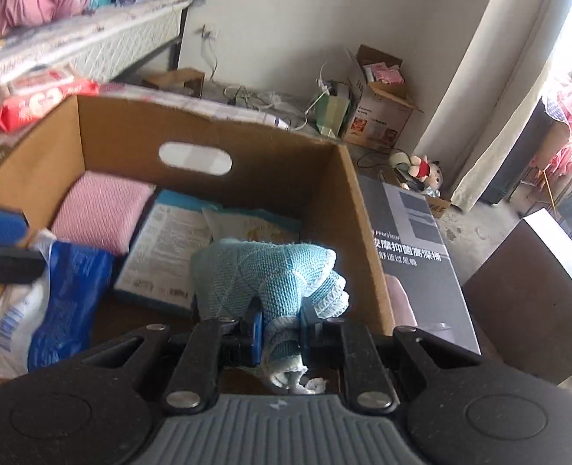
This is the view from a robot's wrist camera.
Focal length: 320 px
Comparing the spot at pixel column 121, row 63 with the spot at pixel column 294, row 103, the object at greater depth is the spot at pixel column 294, row 103.
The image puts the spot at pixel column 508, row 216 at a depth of 5.5 feet.
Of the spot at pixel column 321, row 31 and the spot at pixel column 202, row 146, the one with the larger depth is the spot at pixel column 321, row 31.
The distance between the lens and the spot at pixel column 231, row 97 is 5.3 feet.
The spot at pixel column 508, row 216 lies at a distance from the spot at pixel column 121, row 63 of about 7.2 feet.
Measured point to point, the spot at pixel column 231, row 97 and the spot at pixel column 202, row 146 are 4.8 feet apart.
